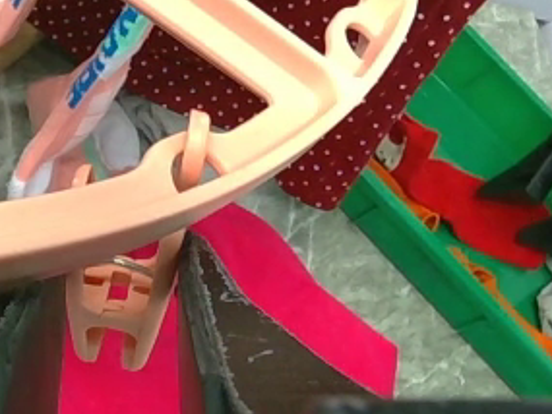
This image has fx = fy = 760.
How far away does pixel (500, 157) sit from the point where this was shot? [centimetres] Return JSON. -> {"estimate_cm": 80.2}
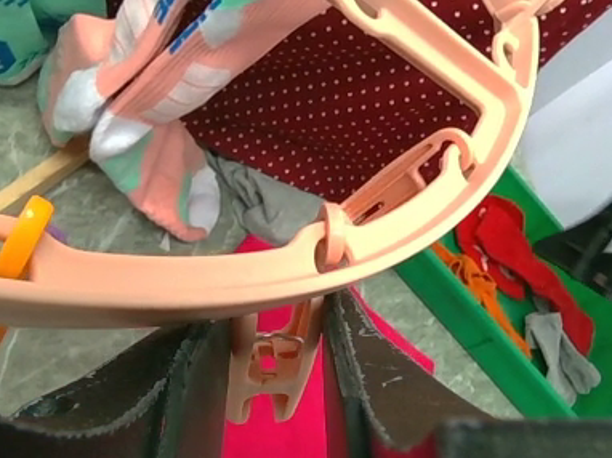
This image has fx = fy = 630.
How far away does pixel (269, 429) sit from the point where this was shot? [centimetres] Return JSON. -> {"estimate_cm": 47.0}
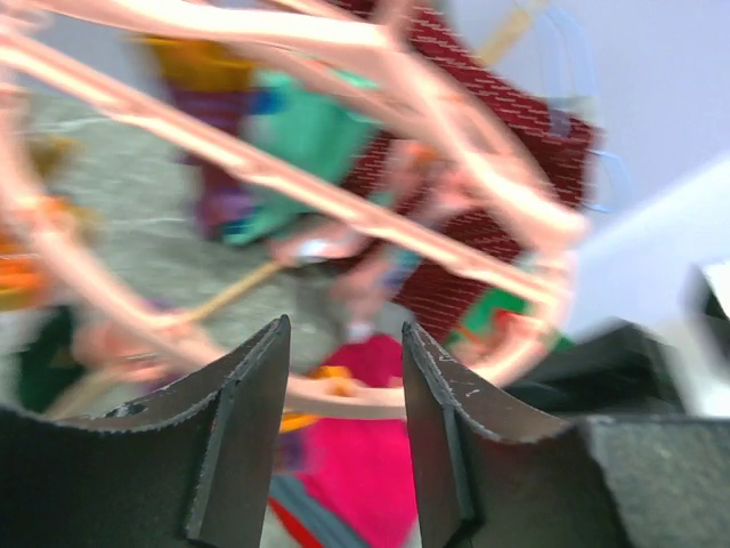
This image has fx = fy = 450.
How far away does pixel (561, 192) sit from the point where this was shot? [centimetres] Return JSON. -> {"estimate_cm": 49.0}
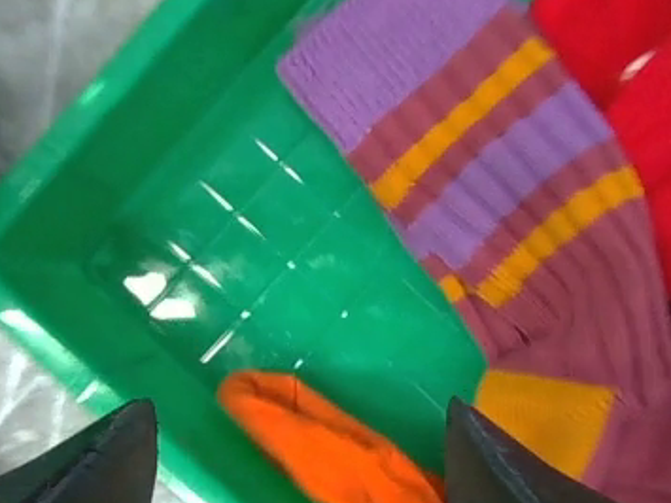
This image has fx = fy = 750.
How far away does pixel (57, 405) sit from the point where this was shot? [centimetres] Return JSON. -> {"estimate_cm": 28.7}
